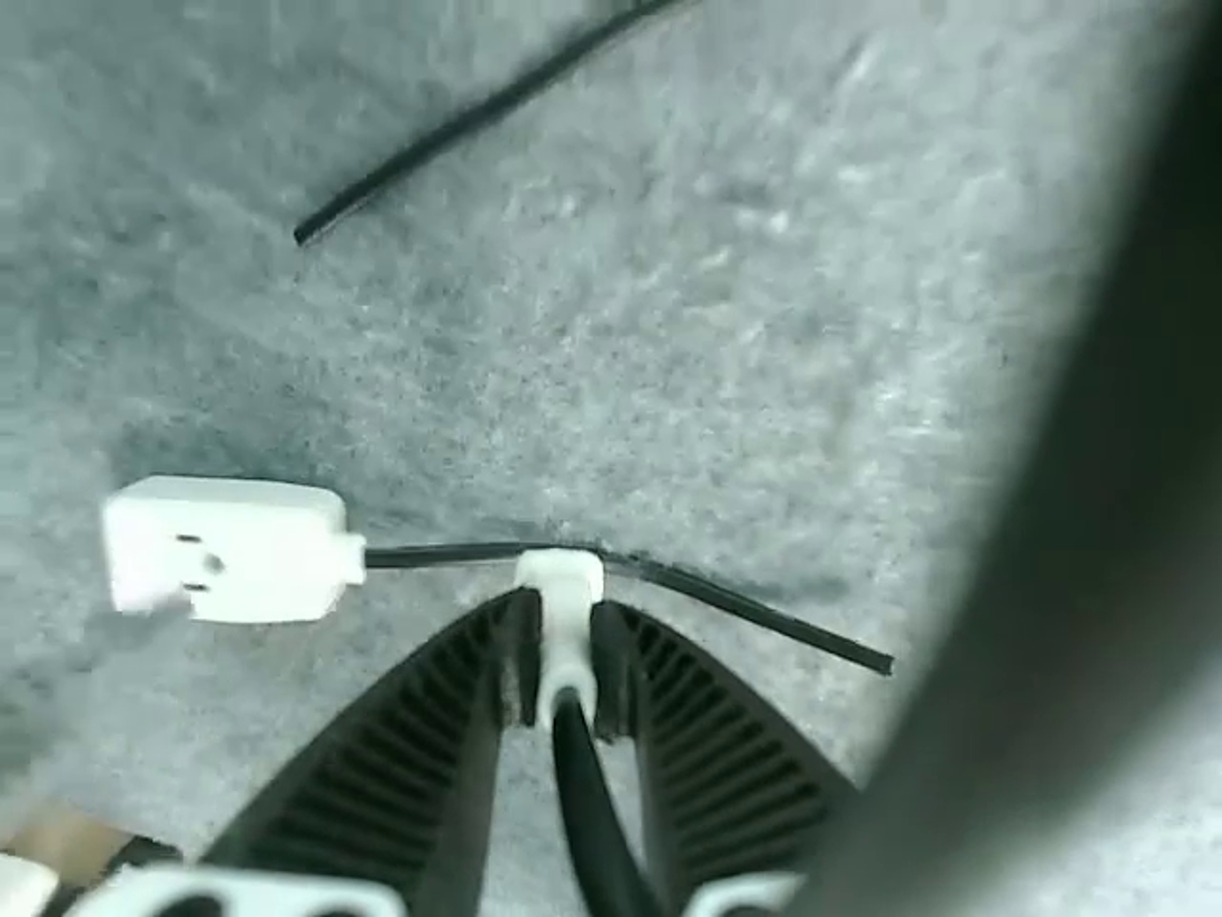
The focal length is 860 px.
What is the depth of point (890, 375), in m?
0.193
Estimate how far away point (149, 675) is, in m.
0.223
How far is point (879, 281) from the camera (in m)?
0.188
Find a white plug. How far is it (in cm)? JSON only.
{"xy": [260, 553], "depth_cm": 19.3}
